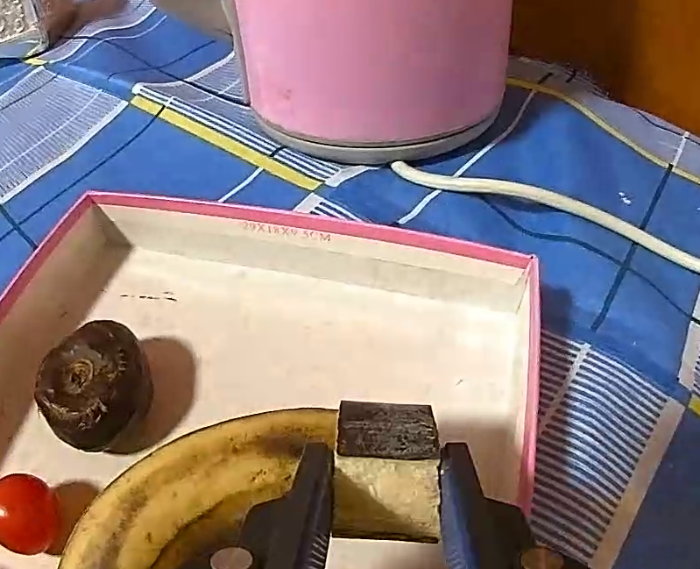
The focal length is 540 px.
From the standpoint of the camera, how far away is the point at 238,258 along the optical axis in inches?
8.29

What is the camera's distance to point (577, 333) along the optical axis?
0.607ft

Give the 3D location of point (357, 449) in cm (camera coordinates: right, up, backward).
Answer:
(0.2, -3.7, -11.7)

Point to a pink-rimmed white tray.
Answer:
[309, 211]

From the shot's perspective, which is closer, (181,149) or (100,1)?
(181,149)

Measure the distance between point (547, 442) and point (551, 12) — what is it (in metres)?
0.306

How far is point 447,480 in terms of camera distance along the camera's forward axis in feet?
0.340

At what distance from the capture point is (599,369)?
17.3 centimetres

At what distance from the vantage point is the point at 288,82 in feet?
0.785

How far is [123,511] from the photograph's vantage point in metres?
0.123

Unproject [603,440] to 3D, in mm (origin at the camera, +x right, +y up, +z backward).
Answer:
(82, -50, -156)

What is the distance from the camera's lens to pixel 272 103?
0.831 ft

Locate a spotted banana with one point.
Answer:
[187,492]

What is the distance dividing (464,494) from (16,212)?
28.0 centimetres

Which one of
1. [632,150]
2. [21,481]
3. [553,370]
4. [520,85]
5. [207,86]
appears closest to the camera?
[21,481]

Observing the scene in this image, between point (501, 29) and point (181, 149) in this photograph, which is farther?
point (181, 149)

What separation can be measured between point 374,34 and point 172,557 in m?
0.205

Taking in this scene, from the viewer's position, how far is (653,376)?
170mm

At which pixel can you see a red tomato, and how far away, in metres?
(22, 514), 0.126 metres

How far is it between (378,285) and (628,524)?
0.121 meters
